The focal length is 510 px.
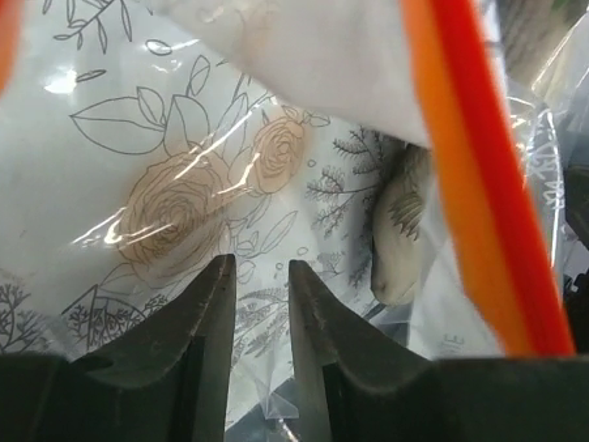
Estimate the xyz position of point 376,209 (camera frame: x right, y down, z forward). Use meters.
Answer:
(0.037, -0.005, 0.234)

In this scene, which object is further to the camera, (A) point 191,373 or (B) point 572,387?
(A) point 191,373

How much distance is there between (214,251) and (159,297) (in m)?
0.023

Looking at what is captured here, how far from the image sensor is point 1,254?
107 millimetres

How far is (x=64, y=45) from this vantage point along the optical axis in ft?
0.330

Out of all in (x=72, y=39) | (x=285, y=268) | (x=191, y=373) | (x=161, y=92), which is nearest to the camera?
(x=191, y=373)

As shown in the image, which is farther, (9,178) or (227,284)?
(227,284)

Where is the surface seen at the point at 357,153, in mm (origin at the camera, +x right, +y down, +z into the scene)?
(25, -27, 205)

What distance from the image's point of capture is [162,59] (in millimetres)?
120

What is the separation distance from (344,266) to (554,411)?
20.0cm

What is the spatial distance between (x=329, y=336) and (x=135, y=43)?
0.077 metres

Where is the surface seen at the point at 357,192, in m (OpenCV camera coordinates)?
(0.026, -0.012, 0.217)

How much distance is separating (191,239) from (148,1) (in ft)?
0.222

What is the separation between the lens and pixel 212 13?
12.6 centimetres

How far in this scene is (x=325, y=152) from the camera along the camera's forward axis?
0.618 feet

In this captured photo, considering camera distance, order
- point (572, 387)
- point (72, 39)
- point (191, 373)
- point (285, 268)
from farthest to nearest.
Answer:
point (285, 268)
point (72, 39)
point (191, 373)
point (572, 387)

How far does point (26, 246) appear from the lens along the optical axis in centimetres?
11.1

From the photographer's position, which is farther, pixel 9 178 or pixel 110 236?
pixel 110 236

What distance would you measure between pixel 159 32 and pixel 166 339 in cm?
7.2

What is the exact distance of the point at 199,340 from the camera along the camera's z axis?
0.086 m

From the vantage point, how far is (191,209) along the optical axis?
14.6 centimetres

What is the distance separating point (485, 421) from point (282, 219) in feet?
0.500

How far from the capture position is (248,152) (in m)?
0.156
